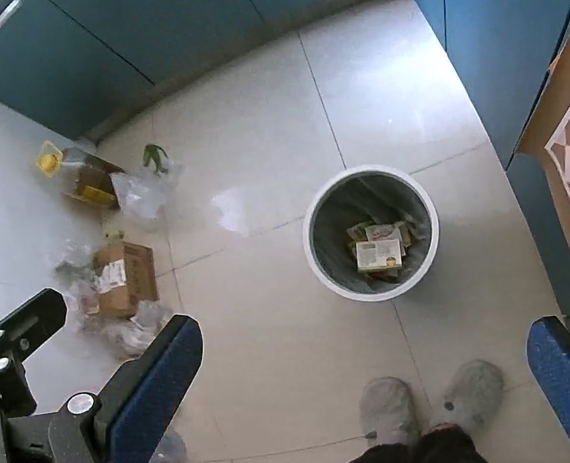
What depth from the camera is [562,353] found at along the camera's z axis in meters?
0.078

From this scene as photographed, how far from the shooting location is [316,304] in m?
0.976

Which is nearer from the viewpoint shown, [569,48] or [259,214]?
[569,48]

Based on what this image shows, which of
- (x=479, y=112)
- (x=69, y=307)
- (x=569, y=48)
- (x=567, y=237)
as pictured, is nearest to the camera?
(x=569, y=48)

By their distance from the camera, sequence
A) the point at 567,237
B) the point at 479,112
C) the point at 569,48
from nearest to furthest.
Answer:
the point at 569,48 < the point at 567,237 < the point at 479,112

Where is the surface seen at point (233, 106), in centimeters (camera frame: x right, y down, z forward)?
(-17.4, -38.7, 118.3)

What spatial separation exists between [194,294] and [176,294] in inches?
2.66

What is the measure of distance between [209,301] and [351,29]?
91.3 cm

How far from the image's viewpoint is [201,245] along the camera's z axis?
3.756 feet

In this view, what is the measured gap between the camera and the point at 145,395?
8.6 centimetres

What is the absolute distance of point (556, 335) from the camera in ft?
0.279

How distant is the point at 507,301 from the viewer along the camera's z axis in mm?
789

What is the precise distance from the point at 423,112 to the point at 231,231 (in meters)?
0.622

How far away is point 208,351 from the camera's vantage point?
1.084m

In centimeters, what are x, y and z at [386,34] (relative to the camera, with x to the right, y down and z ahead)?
(28.1, -58.1, 101.2)

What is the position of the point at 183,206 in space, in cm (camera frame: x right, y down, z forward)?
(-32.0, -7.2, 119.5)

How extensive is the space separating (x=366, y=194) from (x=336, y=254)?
0.478 feet

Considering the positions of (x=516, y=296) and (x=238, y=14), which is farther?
(x=238, y=14)

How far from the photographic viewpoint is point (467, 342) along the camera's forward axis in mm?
815

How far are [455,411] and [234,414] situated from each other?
0.599m

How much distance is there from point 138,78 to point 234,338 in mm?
851

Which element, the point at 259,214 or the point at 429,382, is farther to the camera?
the point at 259,214

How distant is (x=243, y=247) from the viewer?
3.564ft
